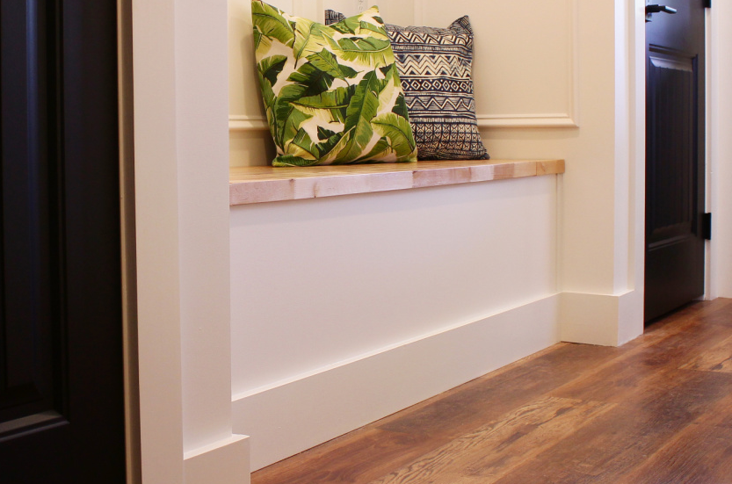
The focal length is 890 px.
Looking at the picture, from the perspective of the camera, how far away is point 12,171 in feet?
3.46

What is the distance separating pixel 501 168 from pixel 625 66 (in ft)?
1.94

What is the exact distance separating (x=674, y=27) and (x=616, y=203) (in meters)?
0.77

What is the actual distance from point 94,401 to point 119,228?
0.75 feet

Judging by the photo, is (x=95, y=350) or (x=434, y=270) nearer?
(x=95, y=350)

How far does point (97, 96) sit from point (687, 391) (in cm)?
156

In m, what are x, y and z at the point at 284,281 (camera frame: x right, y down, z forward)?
(-0.15, 0.07, 1.67)

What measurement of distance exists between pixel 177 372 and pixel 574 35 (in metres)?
1.78

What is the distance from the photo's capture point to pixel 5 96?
1043 mm

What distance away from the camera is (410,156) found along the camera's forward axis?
2447 millimetres

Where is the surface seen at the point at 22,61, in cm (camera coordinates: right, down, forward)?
(-41, -22, 106)

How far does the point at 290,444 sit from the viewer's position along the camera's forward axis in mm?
1671

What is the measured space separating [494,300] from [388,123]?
553mm

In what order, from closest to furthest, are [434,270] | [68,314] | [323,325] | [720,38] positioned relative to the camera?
[68,314] → [323,325] → [434,270] → [720,38]

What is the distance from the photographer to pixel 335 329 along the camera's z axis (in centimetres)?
181

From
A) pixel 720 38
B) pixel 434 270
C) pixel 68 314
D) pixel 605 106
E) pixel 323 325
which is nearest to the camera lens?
pixel 68 314

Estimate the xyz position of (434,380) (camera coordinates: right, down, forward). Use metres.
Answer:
(0.16, 0.33, 2.11)

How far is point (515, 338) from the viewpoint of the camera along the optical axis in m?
2.47

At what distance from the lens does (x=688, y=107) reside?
3.12m

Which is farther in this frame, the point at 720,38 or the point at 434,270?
the point at 720,38

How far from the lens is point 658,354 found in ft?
8.22

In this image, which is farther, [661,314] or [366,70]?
[661,314]

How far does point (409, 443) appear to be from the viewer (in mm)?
1748
